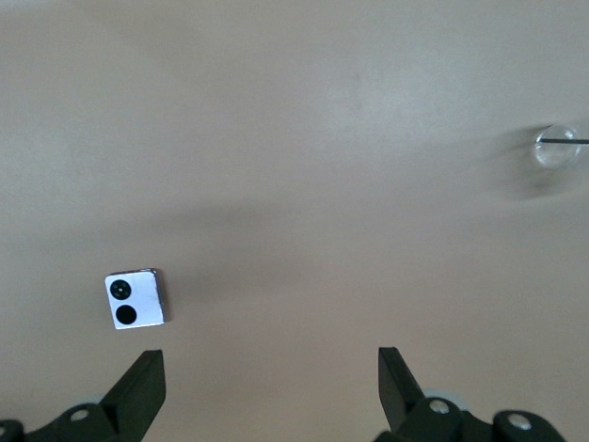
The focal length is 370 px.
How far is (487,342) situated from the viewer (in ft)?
1.862

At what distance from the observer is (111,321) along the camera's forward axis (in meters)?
0.562

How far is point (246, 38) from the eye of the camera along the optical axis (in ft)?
1.615

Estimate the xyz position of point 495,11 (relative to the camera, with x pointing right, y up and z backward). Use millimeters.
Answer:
(270, 281, -485)

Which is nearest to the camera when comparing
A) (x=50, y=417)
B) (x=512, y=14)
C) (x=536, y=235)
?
(x=512, y=14)

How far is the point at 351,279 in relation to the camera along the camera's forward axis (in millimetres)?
550

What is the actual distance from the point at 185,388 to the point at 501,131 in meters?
0.619

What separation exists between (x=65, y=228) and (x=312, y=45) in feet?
1.456

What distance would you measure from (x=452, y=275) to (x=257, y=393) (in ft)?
1.180

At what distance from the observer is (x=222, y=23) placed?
48.9 cm

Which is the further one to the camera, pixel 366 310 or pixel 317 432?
pixel 317 432

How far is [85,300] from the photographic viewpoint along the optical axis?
0.556 meters

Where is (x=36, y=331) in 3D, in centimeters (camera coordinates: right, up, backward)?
(-40.4, -17.3, -56.5)

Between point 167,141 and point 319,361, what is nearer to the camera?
point 167,141

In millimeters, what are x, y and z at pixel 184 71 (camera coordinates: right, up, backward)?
(-151, 206, -500)

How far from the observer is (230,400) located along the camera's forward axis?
58.7 cm

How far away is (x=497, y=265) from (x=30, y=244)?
0.702m

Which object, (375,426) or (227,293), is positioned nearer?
(227,293)

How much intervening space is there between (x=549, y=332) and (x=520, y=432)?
597 millimetres

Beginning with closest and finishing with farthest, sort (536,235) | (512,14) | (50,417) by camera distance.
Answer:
(512,14) < (536,235) < (50,417)

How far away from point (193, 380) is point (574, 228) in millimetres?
630

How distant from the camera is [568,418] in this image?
590 millimetres

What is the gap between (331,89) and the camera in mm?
503
